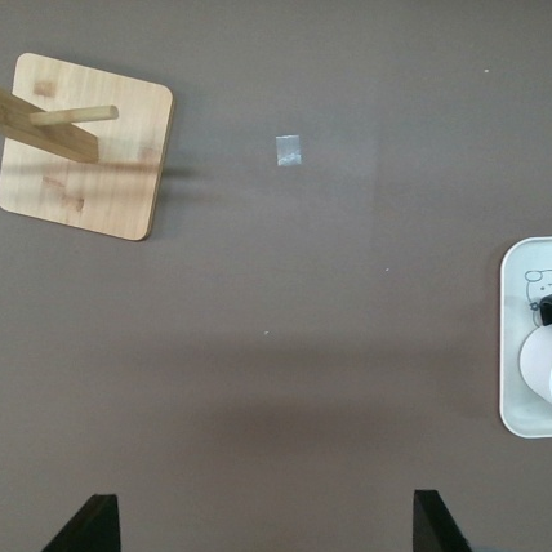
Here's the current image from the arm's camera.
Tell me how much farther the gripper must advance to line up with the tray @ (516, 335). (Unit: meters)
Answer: 0.374
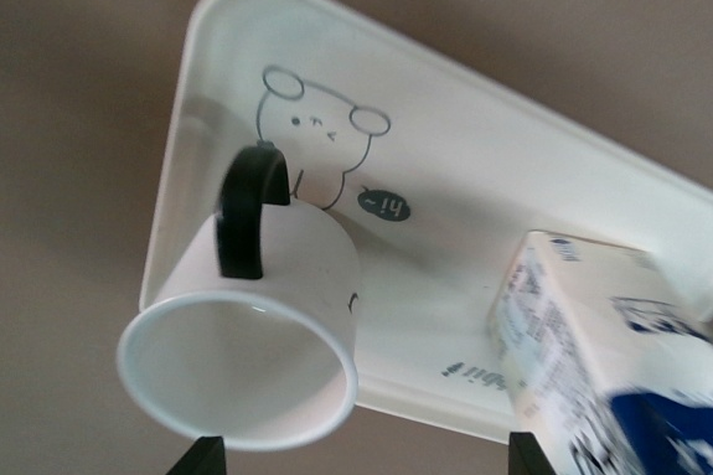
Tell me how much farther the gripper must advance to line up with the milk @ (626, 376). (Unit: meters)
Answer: 0.018
